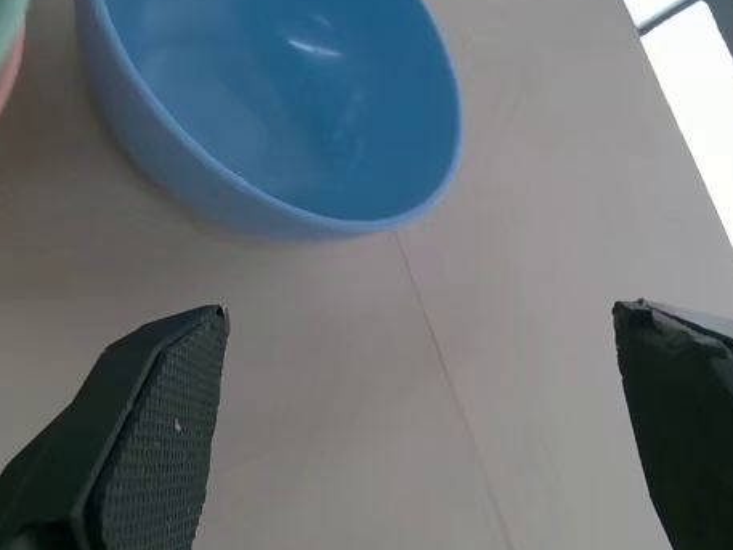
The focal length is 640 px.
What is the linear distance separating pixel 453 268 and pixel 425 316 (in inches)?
1.47

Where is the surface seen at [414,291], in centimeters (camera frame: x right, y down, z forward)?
(2.3, 0.7, 30.0)

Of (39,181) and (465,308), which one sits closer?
(39,181)

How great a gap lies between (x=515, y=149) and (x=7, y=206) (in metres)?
0.30

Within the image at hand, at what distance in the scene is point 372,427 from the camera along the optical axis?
257 mm

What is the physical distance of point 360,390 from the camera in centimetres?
25.8

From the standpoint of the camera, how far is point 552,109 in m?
0.46

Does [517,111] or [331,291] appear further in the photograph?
[517,111]

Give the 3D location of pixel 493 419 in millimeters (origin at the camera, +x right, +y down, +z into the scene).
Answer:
(61, 70, 307)

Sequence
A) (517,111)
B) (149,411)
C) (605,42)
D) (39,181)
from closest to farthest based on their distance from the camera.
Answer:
(149,411) < (39,181) < (517,111) < (605,42)

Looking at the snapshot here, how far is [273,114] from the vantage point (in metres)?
0.27

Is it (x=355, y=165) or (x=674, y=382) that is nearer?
(x=674, y=382)

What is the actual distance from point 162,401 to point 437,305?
0.785 feet

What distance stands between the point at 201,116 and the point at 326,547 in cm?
16.7

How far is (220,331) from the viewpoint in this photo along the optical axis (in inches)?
3.92

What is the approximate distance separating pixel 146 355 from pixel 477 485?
0.24m

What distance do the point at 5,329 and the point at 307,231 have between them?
0.09 meters

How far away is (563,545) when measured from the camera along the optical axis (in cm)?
31.2

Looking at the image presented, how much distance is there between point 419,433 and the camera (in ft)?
0.89

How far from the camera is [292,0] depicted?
26.4 centimetres

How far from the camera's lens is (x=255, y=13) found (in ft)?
0.85

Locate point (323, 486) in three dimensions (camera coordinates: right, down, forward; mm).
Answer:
(-16, 77, 232)

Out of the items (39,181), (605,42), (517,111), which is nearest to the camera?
(39,181)
